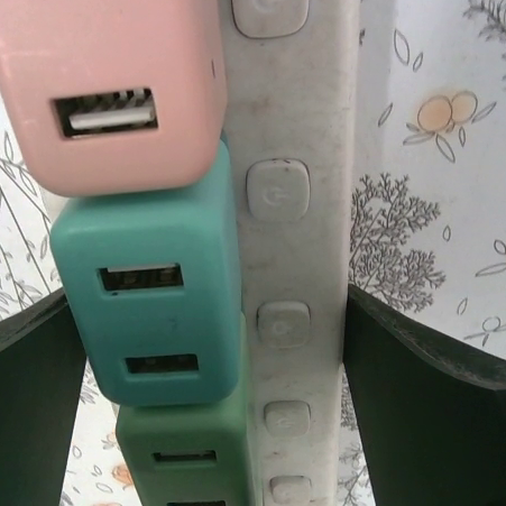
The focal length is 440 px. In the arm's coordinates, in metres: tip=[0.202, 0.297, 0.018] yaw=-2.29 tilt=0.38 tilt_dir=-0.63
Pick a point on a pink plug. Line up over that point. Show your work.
Pink plug: at (119, 69)
Going straight down, the gripper lands at: (217, 291)
Error right in the picture ~ -0.010 m
Error up in the picture ~ 0.079 m
Picture right, in the arm's axes = (cos(yaw), sin(yaw)) = (cos(-2.29), sin(-2.29)) = (-0.659, -0.752)
Picture up, in the arm's axes = (-sin(yaw), cos(yaw)) = (0.752, -0.659)
Move = error right * picture right + error up * picture up = -0.010 * (-0.659, -0.752) + 0.079 * (0.752, -0.659) = (0.066, -0.045) m
Target = tip + move = (0.202, 0.297) + (0.066, -0.045) = (0.268, 0.252) m
Length of the move = sqrt(0.066**2 + (-0.045)**2) = 0.080 m
Lined up before the move (within 0.02 m)? 0.080 >= 0.02, so no
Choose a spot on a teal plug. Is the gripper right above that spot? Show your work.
Teal plug: at (159, 292)
Going straight down, the gripper lands at: (217, 291)
Error right in the picture ~ -0.007 m
Error up in the picture ~ 0.042 m
Picture right, in the arm's axes = (cos(yaw), sin(yaw)) = (cos(-2.29), sin(-2.29)) = (-0.659, -0.752)
Picture up, in the arm's axes = (-sin(yaw), cos(yaw)) = (0.752, -0.659)
Move = error right * picture right + error up * picture up = -0.007 * (-0.659, -0.752) + 0.042 * (0.752, -0.659) = (0.036, -0.022) m
Target = tip + move = (0.202, 0.297) + (0.036, -0.022) = (0.238, 0.275) m
Length of the move = sqrt(0.036**2 + (-0.022)**2) = 0.042 m
Lined up (within 0.02 m)? 0.042 >= 0.02, so no
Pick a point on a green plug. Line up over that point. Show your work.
Green plug: at (186, 451)
Going straight down, the gripper lands at: (217, 291)
Error right in the picture ~ -0.004 m
Error up in the picture ~ 0.000 m
Picture right, in the arm's axes = (cos(yaw), sin(yaw)) = (cos(-2.29), sin(-2.29)) = (-0.659, -0.752)
Picture up, in the arm's axes = (-sin(yaw), cos(yaw)) = (0.752, -0.659)
Move = error right * picture right + error up * picture up = -0.004 * (-0.659, -0.752) + 0.000 * (0.752, -0.659) = (0.003, 0.003) m
Target = tip + move = (0.202, 0.297) + (0.003, 0.003) = (0.205, 0.300) m
Length of the move = sqrt(0.003**2 + 0.003**2) = 0.004 m
Lined up before the move (within 0.02 m)? 0.004 < 0.02, so yes
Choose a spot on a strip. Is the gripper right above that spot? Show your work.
Strip: at (293, 247)
Going straight down, the gripper lands at: (217, 291)
Error right in the picture ~ 0.021 m
Error up in the picture ~ 0.030 m
Picture right, in the arm's axes = (cos(yaw), sin(yaw)) = (cos(-2.29), sin(-2.29)) = (-0.659, -0.752)
Picture up, in the arm's axes = (-sin(yaw), cos(yaw)) = (0.752, -0.659)
Move = error right * picture right + error up * picture up = 0.021 * (-0.659, -0.752) + 0.030 * (0.752, -0.659) = (0.009, -0.036) m
Target = tip + move = (0.202, 0.297) + (0.009, -0.036) = (0.211, 0.261) m
Length of the move = sqrt(0.009**2 + (-0.036)**2) = 0.037 m
Lined up (within 0.02 m)? 0.037 >= 0.02, so no
